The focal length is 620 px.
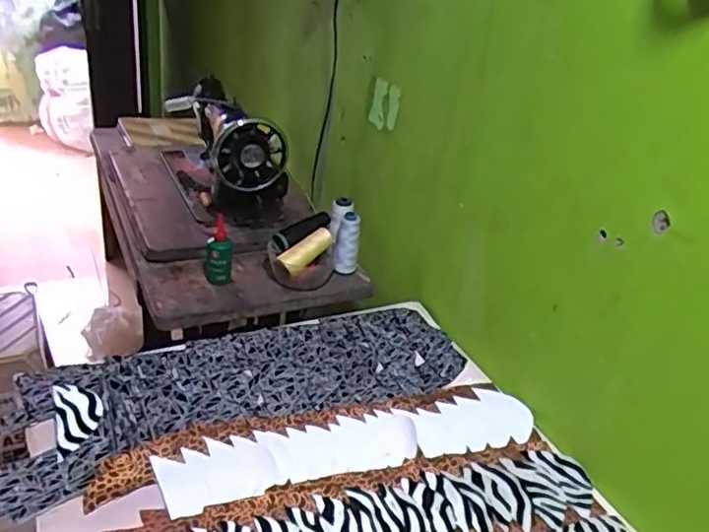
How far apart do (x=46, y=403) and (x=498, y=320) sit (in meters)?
0.607

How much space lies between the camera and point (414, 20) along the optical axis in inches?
41.61

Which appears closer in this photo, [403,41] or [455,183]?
[455,183]

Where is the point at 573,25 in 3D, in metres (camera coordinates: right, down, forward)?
(0.256, -0.281, 0.719)

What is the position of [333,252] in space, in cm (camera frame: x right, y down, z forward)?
(-3.9, -2.4, 112.8)

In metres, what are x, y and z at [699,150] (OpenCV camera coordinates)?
(0.330, -0.111, 0.589)

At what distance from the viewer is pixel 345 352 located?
3.042 ft

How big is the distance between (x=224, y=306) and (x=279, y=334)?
0.444 feet

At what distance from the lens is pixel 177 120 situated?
175.8 cm

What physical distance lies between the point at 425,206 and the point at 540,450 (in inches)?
18.11

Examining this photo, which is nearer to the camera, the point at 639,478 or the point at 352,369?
the point at 639,478

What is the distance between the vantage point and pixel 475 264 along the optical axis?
0.940 meters

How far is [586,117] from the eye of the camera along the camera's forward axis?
0.697 m

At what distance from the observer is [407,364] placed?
3.050 feet

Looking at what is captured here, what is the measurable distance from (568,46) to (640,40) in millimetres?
103

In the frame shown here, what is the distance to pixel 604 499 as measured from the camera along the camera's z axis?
0.742 meters

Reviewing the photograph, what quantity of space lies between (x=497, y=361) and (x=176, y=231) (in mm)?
658

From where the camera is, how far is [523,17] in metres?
0.802

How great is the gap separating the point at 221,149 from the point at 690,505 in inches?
35.31

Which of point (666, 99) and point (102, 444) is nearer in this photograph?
point (666, 99)

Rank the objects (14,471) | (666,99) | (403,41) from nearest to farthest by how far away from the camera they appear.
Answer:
1. (666,99)
2. (14,471)
3. (403,41)

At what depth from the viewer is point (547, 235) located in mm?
776

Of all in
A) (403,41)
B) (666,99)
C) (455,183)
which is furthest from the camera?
(403,41)
